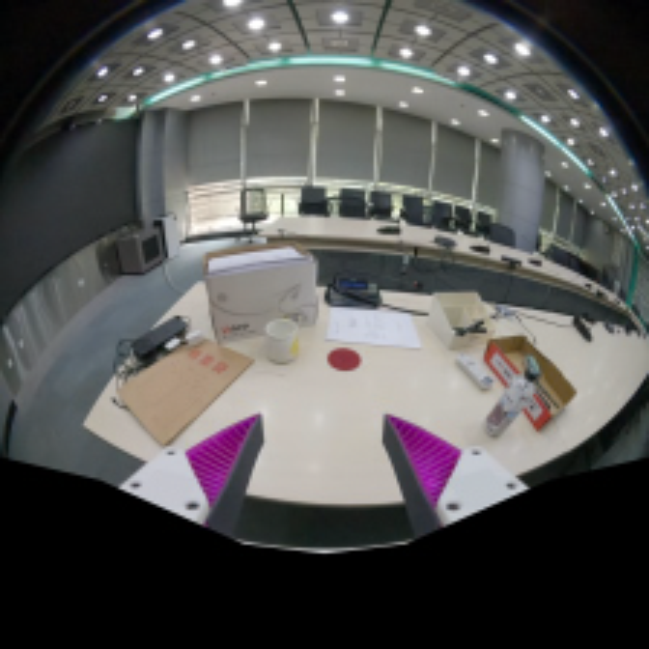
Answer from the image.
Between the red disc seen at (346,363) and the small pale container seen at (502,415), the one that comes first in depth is the small pale container.
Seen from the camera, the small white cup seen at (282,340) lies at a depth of 62 centimetres.
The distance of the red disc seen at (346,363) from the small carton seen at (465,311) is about 47 centimetres.
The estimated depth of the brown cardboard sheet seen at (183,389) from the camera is 54 centimetres.
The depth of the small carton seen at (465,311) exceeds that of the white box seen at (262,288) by 12 centimetres.
